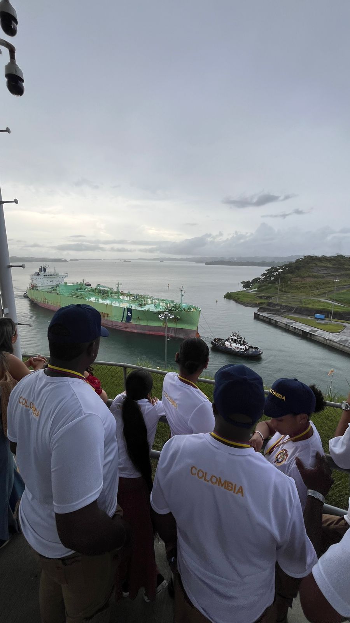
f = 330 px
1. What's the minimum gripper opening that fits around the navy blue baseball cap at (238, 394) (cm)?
About 18.1 centimeters
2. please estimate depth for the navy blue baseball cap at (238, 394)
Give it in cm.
About 112.9 centimeters
